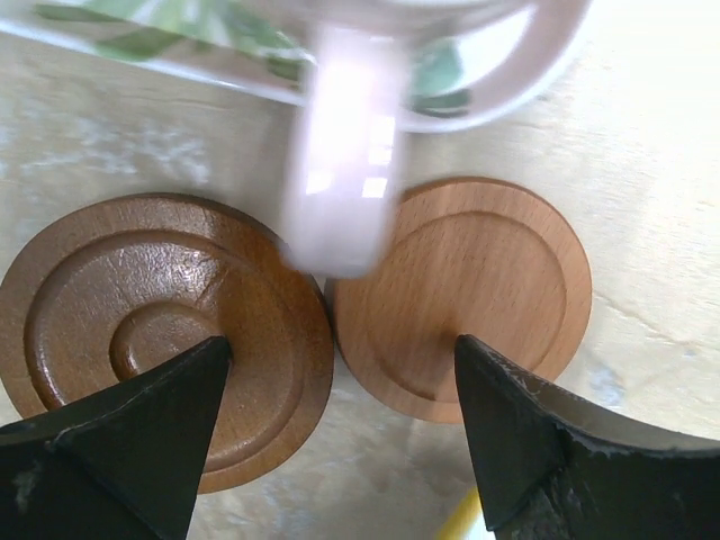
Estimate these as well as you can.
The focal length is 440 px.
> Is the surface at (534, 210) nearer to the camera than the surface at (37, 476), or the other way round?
surface at (37, 476)
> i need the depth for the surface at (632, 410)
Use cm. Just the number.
18
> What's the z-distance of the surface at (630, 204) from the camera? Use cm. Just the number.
15
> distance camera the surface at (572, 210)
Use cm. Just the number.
15
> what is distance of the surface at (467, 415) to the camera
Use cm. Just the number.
13
